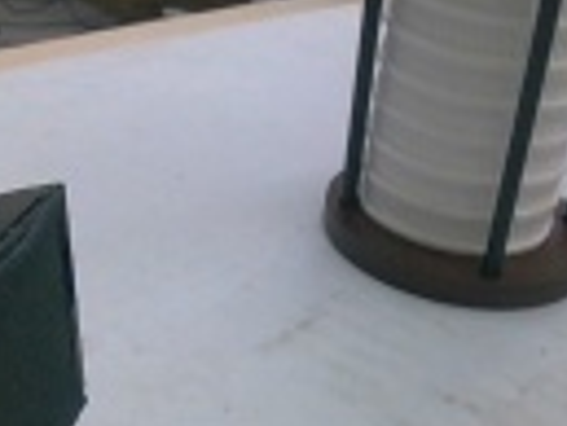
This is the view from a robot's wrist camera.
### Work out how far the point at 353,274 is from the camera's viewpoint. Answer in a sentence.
Measured from the camera, the point at 353,274 is 34.4 centimeters away.

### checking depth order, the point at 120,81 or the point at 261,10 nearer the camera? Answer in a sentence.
Looking at the point at 120,81 and the point at 261,10, what sits nearer the lens is the point at 120,81.

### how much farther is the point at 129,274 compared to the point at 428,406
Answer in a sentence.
The camera's distance to the point at 129,274 is greater than its distance to the point at 428,406 by 4.8 centimeters.

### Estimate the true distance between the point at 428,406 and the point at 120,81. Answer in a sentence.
The actual distance between the point at 428,406 and the point at 120,81 is close to 27.4 centimeters.

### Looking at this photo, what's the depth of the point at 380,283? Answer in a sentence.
The camera sees the point at 380,283 at a depth of 34.0 centimeters.

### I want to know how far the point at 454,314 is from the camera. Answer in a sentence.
The point at 454,314 lies at roughly 32.7 centimeters from the camera.

